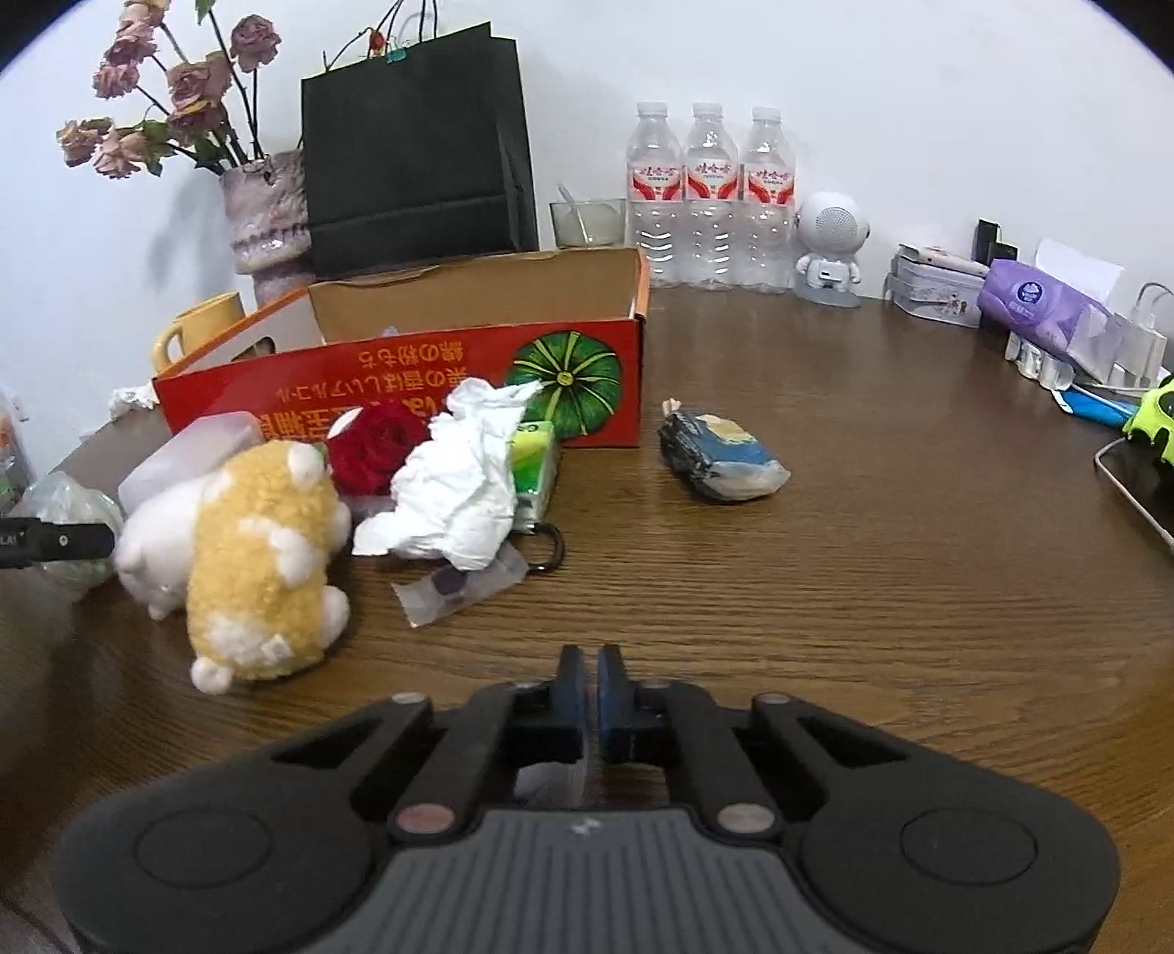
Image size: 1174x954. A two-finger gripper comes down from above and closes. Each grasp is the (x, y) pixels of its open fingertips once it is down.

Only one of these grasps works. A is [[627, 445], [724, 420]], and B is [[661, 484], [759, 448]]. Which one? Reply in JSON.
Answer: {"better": "B", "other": "blocked"}

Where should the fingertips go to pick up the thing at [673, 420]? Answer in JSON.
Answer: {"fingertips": [[659, 491], [784, 459]]}

